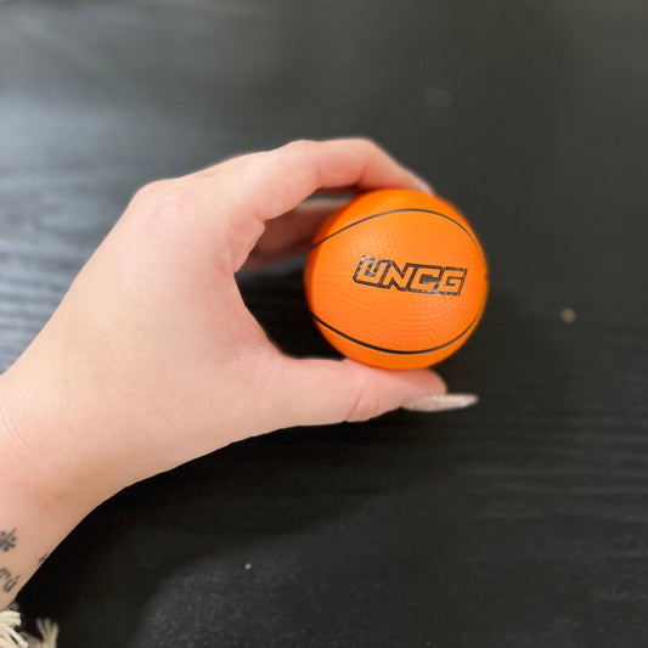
the orange basketball at pixel (395, 280) est. width: 0.06 m
